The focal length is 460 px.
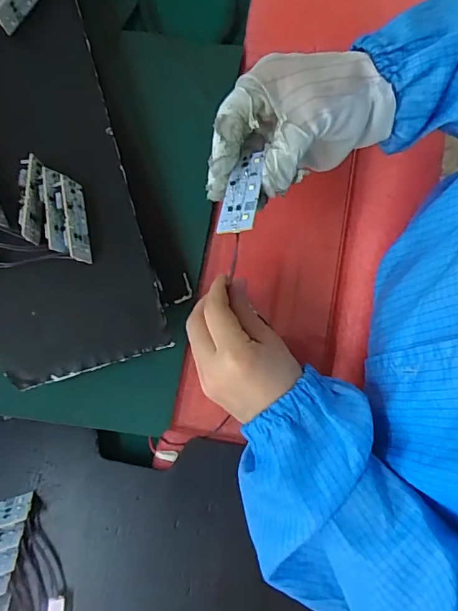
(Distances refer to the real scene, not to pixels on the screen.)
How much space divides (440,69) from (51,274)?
30.3cm

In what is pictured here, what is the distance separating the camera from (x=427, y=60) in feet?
0.969

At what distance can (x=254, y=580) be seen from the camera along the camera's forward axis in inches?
13.45

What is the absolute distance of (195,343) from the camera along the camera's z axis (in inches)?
11.92

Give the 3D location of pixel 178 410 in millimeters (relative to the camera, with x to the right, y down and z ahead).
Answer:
(-40, 85, 374)

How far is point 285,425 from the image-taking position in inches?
11.24

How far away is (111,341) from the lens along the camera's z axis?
345mm

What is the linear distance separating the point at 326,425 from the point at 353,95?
21.1 cm

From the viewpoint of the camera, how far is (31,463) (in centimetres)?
37.4

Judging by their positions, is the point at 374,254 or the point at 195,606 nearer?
the point at 195,606

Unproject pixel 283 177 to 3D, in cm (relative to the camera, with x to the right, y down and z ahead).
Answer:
(3.5, -8.3, 30.0)

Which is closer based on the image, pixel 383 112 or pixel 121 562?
pixel 383 112

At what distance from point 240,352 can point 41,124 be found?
30.2cm

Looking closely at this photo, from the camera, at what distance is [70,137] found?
0.434m

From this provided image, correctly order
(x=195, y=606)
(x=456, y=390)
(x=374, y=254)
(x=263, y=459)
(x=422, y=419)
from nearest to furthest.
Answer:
(x=456, y=390)
(x=422, y=419)
(x=263, y=459)
(x=195, y=606)
(x=374, y=254)

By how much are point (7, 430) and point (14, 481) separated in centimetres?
4.1

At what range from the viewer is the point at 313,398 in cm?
29.1

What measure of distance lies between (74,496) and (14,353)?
0.122m

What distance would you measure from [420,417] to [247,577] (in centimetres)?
18.4

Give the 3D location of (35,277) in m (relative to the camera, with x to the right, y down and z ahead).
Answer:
(-0.146, -0.021, 0.351)

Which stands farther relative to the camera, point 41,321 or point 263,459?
point 41,321

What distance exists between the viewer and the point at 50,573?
0.349m

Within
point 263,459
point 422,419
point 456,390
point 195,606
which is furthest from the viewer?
point 195,606
